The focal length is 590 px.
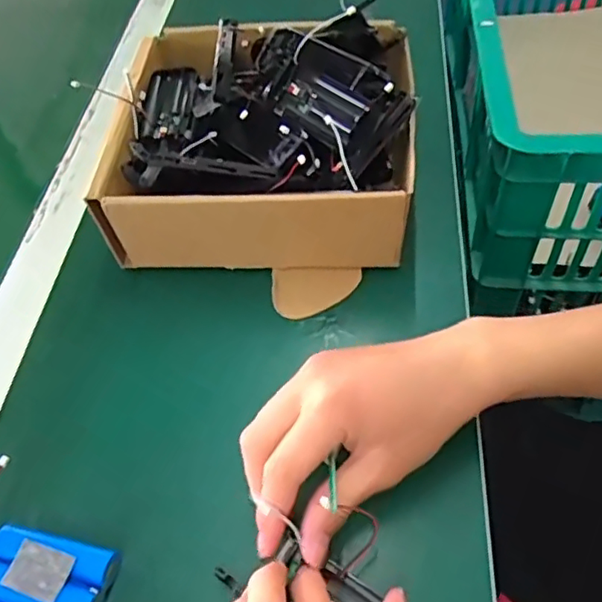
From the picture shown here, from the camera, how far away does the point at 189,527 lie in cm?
32.7

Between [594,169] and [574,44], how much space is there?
16.28 inches

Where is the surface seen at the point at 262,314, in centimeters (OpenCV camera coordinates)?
(-2.6, 0.9, 40.3)

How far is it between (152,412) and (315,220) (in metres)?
0.159

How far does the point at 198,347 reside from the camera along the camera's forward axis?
1.275 ft

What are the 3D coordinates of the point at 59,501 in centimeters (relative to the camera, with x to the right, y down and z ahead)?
(-13.5, 11.2, 32.7)

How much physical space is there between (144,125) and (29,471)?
25.2cm

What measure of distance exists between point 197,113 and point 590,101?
1.856 ft

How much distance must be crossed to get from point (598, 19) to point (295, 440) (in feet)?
2.221

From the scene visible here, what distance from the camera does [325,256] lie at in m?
0.411

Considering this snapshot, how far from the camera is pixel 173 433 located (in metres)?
0.356

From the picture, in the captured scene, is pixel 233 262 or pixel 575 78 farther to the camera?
pixel 575 78

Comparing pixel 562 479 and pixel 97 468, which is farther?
pixel 562 479

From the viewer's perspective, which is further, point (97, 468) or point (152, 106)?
point (152, 106)

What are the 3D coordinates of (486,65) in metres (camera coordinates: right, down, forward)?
(0.144, -0.182, 0.457)

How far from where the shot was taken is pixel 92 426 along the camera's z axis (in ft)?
1.152

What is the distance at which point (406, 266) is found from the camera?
41.5 centimetres

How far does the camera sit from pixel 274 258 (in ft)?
1.364

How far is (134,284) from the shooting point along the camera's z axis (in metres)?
0.428

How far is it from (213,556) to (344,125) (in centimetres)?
28.7

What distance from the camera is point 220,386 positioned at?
0.374 m

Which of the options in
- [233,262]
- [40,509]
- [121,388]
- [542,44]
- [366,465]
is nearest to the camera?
[366,465]

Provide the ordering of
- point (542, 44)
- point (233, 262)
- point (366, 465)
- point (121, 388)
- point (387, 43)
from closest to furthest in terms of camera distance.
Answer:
point (366, 465) → point (121, 388) → point (233, 262) → point (387, 43) → point (542, 44)
